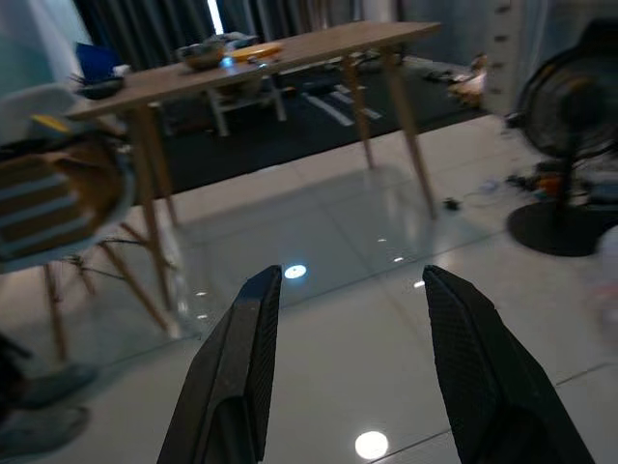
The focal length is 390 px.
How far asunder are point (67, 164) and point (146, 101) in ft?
0.82

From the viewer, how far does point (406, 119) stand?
1314 mm

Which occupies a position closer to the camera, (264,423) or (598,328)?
(264,423)

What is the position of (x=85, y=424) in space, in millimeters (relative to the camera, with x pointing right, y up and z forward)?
(-569, -511, 1014)

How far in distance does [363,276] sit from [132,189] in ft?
2.55

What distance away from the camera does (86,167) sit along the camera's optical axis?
104.9 centimetres

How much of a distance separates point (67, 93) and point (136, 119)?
268mm

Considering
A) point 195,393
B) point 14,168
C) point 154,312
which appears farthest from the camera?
point 154,312

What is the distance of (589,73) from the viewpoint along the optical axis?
1.03m

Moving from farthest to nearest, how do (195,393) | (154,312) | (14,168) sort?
1. (154,312)
2. (14,168)
3. (195,393)

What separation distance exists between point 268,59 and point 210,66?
190 mm

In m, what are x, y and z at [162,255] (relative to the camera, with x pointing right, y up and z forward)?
(-0.464, -0.095, 1.270)

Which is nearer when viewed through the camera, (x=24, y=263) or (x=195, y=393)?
(x=195, y=393)

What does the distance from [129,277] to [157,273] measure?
0.11 metres

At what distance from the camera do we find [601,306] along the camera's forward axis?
101.6 centimetres

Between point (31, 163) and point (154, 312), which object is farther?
point (154, 312)

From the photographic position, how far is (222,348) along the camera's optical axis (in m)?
0.08

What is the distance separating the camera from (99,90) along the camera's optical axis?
3.575 ft

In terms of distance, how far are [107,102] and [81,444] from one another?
86.4 centimetres

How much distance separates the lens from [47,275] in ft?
3.77

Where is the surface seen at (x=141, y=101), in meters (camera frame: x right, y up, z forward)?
(-0.423, 0.320, 1.010)

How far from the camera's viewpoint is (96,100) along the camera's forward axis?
3.583ft

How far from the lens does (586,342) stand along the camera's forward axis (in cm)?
94.5
